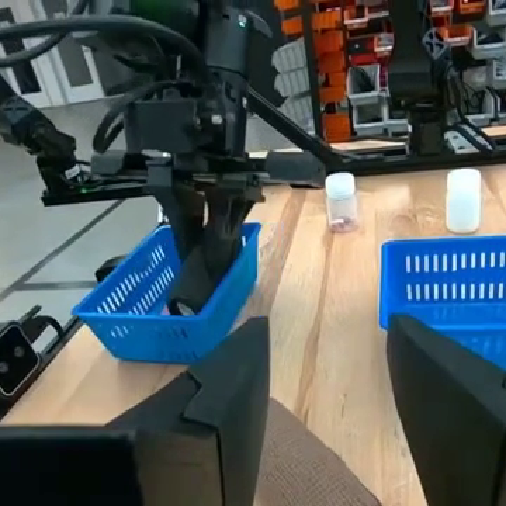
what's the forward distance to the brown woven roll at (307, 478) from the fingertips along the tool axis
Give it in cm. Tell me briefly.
Roughly 7.7 cm ahead of the tips.
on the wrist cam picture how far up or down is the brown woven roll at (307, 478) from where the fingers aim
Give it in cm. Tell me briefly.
You need 12.7 cm down.
